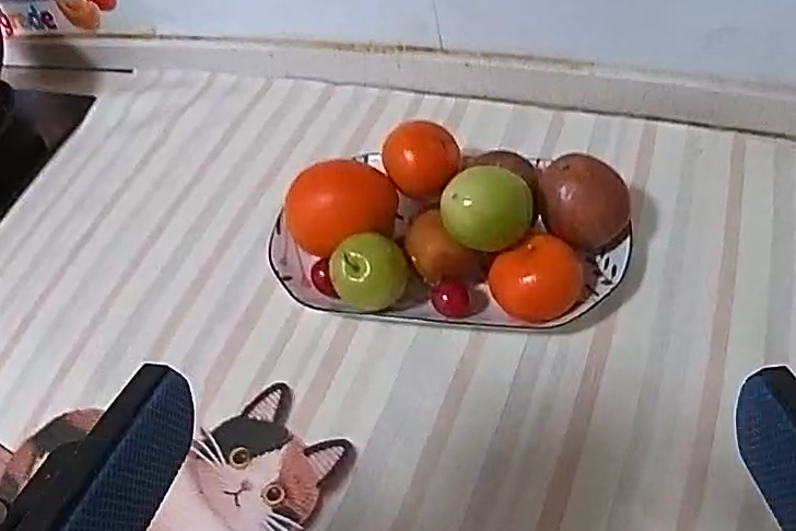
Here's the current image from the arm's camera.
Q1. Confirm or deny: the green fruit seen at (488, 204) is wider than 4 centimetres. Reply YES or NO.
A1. YES

